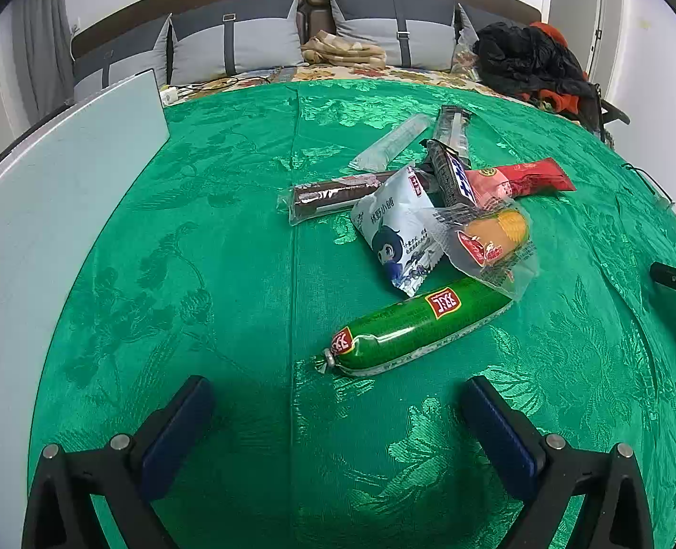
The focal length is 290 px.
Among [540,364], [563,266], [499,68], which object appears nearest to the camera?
[540,364]

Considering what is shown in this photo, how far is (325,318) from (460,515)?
104mm

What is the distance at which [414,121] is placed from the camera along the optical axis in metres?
0.266

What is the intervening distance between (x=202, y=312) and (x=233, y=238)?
53mm

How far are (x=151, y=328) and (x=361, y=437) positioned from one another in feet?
0.377

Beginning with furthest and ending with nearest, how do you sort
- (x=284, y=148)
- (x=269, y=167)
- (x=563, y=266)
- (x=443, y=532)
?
(x=284, y=148) → (x=269, y=167) → (x=563, y=266) → (x=443, y=532)

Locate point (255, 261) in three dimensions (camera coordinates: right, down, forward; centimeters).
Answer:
(-4.5, -0.8, 15.6)

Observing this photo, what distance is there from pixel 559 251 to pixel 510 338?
100 mm

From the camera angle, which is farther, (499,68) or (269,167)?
(499,68)

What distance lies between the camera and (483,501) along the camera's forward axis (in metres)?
0.077

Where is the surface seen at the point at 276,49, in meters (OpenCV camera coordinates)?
(-0.239, -0.906, 0.899)

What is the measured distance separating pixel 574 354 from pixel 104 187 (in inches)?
13.89

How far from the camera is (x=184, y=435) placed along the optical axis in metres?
0.077

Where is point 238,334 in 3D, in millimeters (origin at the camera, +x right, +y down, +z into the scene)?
(-46, 27, 127)

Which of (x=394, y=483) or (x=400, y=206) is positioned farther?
(x=400, y=206)

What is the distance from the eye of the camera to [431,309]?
11.0cm

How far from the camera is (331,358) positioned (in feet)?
0.350

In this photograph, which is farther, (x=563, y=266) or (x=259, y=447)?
(x=563, y=266)

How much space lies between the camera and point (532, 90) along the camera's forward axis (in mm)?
806

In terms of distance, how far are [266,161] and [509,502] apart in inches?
10.86

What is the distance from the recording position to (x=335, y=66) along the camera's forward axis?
3.069ft

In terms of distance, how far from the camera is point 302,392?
11.0 cm

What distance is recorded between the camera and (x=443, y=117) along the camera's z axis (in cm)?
29.4
